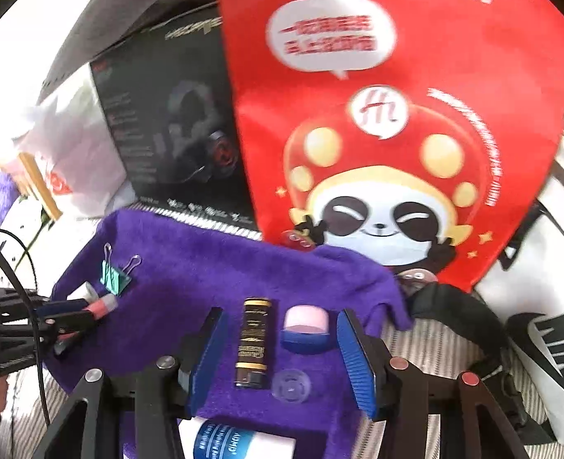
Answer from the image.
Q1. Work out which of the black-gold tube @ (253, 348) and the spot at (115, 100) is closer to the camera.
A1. black-gold tube @ (253, 348)

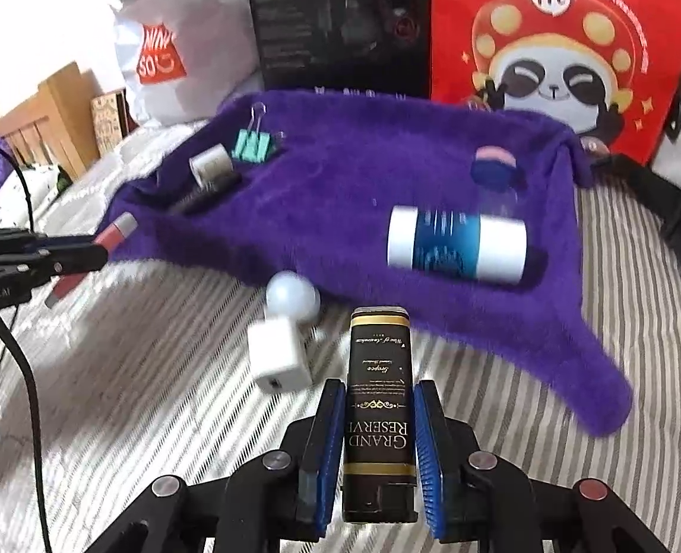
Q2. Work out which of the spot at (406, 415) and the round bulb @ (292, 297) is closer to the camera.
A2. spot at (406, 415)

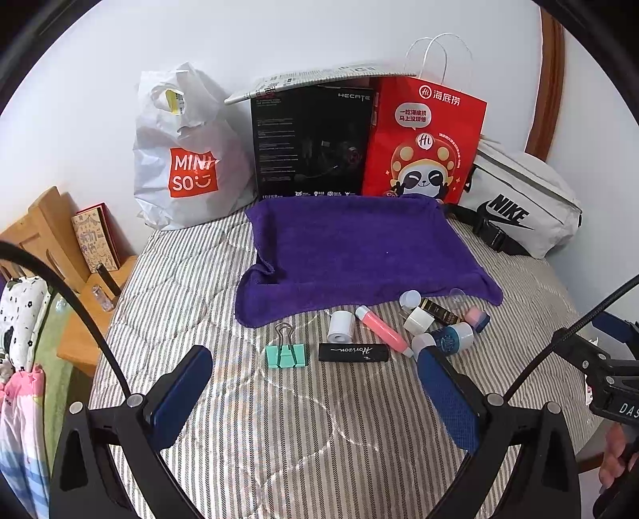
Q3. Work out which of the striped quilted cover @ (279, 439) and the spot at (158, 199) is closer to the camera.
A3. striped quilted cover @ (279, 439)

